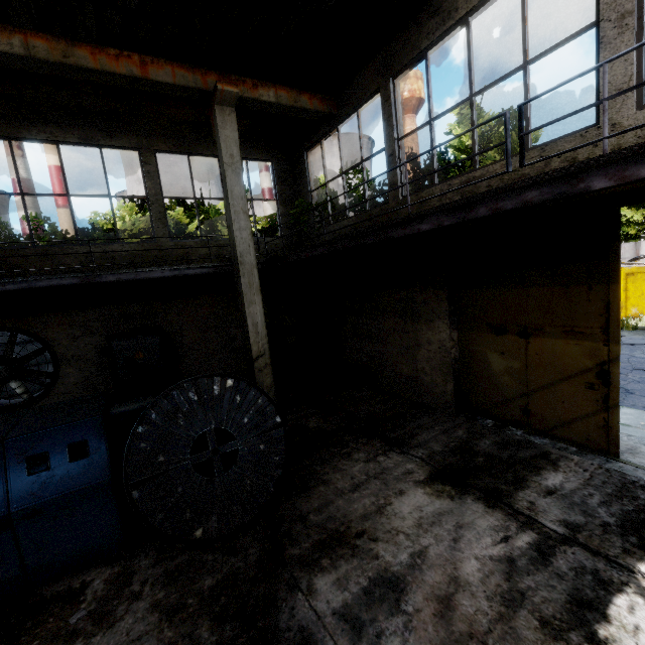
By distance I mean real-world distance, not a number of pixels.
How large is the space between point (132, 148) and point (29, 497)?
893 centimetres

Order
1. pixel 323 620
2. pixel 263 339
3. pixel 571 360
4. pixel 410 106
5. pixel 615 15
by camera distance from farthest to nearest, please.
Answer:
pixel 410 106
pixel 263 339
pixel 571 360
pixel 615 15
pixel 323 620

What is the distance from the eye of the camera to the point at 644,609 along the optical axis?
2988 mm

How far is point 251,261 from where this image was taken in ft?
26.0

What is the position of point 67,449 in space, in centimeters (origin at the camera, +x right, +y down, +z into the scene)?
(-337, 168, 425)

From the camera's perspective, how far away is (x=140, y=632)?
332 centimetres

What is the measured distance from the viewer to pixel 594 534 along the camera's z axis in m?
3.82

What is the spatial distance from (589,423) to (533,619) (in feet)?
11.7

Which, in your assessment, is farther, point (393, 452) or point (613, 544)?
point (393, 452)

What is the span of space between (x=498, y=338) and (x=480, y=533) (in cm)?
368

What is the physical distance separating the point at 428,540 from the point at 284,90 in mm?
9788

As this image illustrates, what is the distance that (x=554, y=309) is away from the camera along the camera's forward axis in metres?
5.50

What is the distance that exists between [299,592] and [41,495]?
11.0 feet

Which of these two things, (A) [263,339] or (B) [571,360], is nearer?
(B) [571,360]

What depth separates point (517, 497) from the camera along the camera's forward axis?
455 cm

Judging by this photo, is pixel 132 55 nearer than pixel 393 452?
No

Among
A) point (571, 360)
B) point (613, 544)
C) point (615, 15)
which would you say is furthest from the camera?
point (571, 360)

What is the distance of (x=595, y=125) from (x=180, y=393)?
676 centimetres

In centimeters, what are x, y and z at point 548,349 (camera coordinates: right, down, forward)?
(399, 47, 568)

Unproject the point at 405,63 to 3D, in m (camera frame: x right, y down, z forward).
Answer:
(1.76, -5.46, 6.82)

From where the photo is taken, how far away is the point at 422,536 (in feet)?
13.4

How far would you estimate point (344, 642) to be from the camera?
3.01m

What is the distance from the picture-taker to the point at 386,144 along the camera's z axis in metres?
7.64
